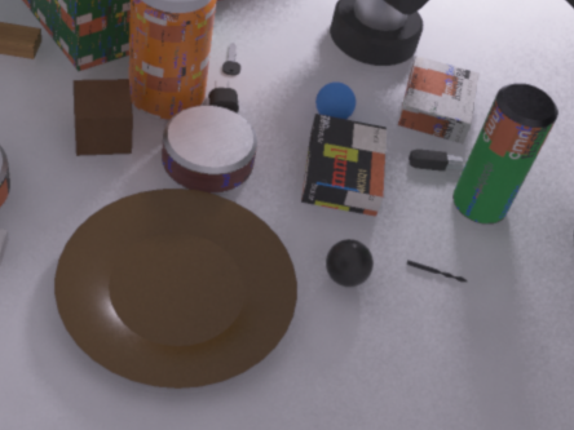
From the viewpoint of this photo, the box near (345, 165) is 31 inches away.
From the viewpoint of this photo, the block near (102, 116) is 29 inches away.
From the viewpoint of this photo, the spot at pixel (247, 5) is 38 inches away.
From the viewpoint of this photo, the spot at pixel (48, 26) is 34 inches away.
